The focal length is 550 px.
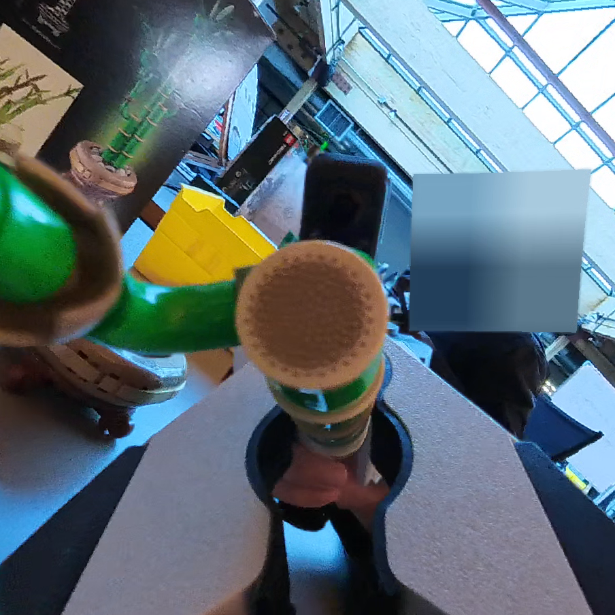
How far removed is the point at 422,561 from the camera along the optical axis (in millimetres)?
69

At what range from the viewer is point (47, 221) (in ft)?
0.254

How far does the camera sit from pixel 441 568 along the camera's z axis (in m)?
0.067

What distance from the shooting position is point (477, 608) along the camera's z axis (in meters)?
0.062

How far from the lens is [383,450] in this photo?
10.1 cm

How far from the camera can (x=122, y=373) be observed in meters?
0.283

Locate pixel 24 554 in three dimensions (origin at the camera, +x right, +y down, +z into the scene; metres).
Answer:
(-0.039, 0.035, 0.074)

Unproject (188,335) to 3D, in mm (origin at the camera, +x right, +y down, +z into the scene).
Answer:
(-21, 7, 99)

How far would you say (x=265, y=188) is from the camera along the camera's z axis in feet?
4.810

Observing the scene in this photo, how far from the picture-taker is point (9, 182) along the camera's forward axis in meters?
0.075

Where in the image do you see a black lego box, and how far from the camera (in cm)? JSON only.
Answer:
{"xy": [81, 17], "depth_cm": 43.9}
